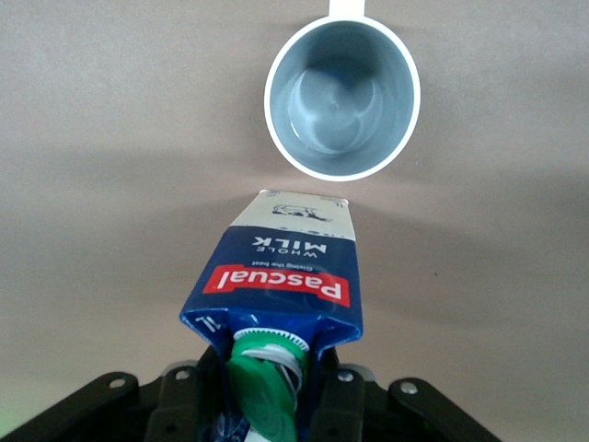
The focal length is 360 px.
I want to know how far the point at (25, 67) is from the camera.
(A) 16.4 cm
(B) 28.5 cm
B
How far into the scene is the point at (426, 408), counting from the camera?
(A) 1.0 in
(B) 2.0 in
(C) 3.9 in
C
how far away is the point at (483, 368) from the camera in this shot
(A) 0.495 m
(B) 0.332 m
B
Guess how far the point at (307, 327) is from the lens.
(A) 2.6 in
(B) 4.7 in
B
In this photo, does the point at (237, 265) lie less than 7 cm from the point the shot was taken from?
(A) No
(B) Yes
A
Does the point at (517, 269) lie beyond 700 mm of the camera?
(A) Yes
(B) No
B
